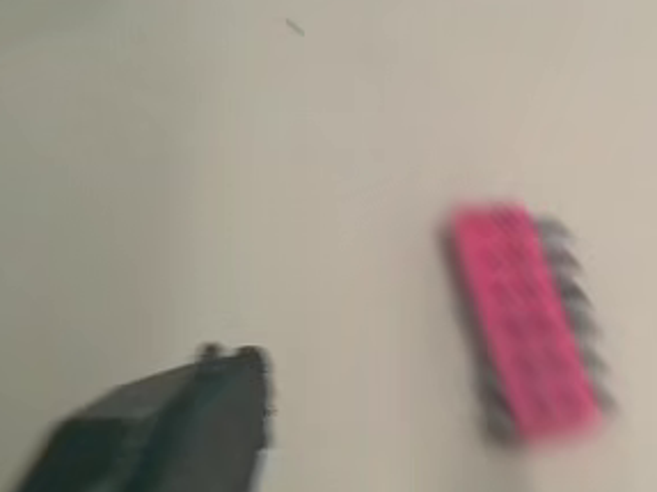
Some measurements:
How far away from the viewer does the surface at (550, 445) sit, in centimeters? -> Roughly 15.9 centimeters.
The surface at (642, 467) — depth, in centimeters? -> Around 15.8 centimeters.
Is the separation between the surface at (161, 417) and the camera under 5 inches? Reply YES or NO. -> YES
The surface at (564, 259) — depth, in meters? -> About 0.176 meters from the camera.
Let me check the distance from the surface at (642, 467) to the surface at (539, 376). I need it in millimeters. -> Around 27 millimeters.
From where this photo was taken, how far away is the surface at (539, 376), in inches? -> Somewhere near 6.2 inches.
